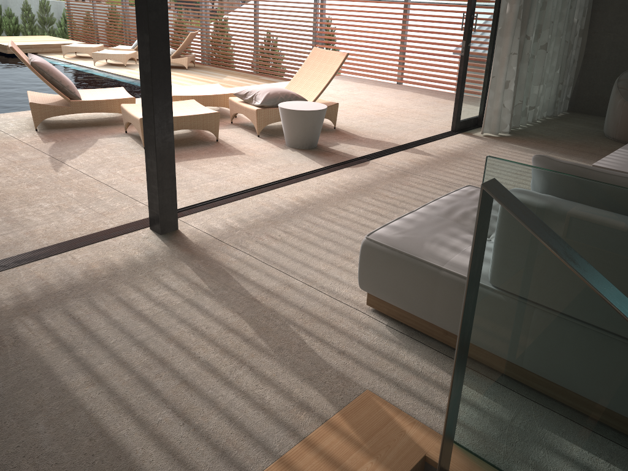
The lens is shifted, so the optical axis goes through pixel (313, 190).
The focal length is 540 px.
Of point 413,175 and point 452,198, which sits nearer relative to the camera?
point 452,198

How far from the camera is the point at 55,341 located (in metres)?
2.21

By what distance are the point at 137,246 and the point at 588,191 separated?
2426 millimetres

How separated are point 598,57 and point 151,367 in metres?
7.16

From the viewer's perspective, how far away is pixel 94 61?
1225cm

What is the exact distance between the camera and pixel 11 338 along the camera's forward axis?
222 cm

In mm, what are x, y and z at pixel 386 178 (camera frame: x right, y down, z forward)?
(593, -97, 4420)

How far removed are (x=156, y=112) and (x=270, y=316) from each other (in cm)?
131

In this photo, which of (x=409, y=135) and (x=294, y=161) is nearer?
(x=294, y=161)

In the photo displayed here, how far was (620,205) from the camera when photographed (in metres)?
1.29

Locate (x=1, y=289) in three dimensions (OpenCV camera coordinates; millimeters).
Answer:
(-1486, 471, 2577)

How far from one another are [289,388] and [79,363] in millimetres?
820

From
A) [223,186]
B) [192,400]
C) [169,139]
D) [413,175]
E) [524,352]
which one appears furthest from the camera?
[413,175]

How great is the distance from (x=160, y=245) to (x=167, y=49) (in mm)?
1091

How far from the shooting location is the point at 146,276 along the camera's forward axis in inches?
108

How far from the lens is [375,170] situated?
461 cm

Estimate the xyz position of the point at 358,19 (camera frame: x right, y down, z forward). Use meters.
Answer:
(1.52, -5.83, 18.51)

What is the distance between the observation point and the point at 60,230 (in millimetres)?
3261

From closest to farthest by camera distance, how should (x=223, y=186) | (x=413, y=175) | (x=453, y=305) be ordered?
(x=453, y=305) < (x=223, y=186) < (x=413, y=175)

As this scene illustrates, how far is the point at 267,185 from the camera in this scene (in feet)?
13.5

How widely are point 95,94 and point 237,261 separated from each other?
3.93 m

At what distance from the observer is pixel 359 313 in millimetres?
2512

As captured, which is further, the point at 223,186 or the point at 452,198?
the point at 223,186
